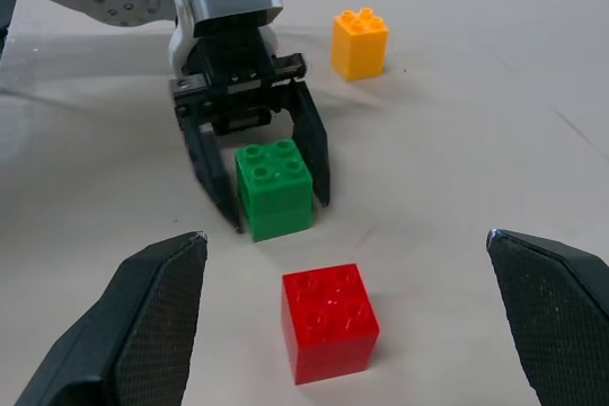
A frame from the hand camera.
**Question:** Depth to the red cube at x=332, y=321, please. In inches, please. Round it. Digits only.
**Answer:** 7

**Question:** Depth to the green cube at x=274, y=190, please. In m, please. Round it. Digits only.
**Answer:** 0.22

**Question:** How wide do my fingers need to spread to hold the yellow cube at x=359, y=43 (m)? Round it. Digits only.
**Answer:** 0.04

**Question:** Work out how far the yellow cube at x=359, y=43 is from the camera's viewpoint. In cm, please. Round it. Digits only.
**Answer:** 32

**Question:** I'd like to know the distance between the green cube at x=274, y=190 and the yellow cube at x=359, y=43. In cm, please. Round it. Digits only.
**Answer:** 16

